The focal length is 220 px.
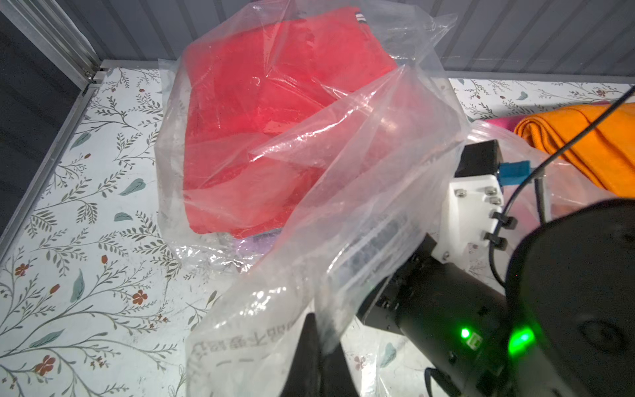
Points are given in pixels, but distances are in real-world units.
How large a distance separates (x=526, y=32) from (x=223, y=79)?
0.50 meters

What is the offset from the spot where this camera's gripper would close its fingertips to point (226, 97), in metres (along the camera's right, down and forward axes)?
(-0.092, -0.145, 0.129)

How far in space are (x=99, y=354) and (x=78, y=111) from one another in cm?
32.9

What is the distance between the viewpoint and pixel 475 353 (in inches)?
4.04

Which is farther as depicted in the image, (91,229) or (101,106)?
(101,106)

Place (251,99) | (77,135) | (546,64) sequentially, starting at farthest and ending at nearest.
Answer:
(546,64), (77,135), (251,99)

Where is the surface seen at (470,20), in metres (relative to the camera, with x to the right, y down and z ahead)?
(0.253, -0.273, 0.365)

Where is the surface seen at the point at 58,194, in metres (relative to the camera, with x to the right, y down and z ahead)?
(-0.332, -0.003, 0.284)

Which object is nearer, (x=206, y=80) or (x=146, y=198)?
(x=206, y=80)

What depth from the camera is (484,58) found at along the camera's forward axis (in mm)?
420

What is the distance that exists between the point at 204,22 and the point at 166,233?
0.33m

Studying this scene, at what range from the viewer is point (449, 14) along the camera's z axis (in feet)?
1.17

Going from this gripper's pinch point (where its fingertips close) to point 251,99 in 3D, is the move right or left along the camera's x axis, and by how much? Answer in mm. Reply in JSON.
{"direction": "left", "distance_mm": 64}

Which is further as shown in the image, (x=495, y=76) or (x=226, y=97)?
(x=495, y=76)

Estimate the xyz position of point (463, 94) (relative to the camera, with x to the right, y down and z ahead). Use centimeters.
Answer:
(25.5, -16.7, 38.6)

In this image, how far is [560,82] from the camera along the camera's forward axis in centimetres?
40.7

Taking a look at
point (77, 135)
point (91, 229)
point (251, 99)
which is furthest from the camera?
point (77, 135)

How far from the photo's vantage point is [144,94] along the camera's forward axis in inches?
14.02

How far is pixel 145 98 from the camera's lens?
1.158 ft

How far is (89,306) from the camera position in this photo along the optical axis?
0.24 meters

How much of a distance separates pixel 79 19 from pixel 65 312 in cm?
42.1

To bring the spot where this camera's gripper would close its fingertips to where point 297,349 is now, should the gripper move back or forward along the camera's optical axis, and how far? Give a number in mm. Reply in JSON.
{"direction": "back", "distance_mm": 22}

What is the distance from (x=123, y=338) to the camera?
0.23m

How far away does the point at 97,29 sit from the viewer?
371 millimetres

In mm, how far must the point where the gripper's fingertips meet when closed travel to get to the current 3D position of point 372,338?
176

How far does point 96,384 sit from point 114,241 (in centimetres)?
13.3

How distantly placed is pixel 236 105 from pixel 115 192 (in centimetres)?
21.1
